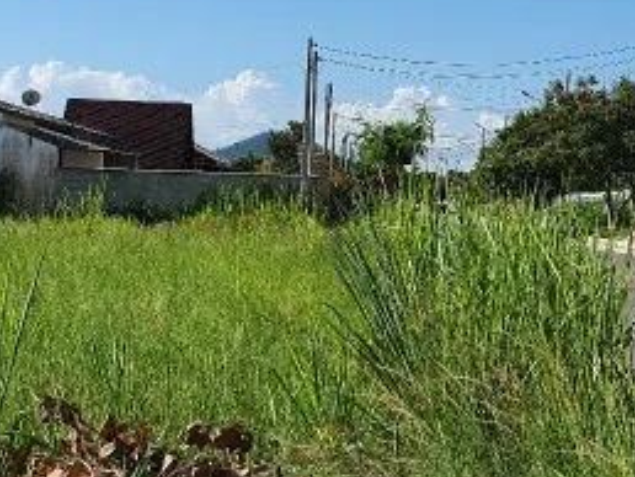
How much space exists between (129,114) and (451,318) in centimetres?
5976

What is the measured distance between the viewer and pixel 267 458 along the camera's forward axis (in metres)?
6.20

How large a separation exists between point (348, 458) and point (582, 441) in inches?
61.7

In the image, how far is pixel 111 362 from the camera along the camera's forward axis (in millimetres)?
6767

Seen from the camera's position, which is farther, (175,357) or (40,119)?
(40,119)

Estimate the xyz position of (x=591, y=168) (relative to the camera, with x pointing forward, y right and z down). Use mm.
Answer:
(68742, 13352, -3397)

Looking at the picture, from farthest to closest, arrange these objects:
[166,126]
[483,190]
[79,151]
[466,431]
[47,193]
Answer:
[166,126] → [79,151] → [47,193] → [483,190] → [466,431]

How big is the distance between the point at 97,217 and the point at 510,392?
15309 mm

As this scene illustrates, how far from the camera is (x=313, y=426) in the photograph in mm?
6528

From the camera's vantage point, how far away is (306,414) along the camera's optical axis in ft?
21.7

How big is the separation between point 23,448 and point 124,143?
59133 mm

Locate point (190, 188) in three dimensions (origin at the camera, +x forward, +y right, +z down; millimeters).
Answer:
(37786, -3256, -1328)

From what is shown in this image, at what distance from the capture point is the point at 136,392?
258 inches

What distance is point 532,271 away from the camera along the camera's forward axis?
6959 millimetres

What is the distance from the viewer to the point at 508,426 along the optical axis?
19.1 ft

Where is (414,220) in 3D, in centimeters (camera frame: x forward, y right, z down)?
(822, 56, -11)

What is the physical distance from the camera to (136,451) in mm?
4796

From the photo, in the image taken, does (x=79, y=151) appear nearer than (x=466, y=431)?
No

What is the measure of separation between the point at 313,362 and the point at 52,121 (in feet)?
132

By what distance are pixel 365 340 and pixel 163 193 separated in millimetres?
31351

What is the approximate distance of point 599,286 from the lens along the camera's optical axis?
22.6ft

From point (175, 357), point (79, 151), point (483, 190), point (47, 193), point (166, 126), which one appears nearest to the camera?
point (175, 357)

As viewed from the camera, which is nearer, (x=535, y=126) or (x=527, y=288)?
(x=527, y=288)
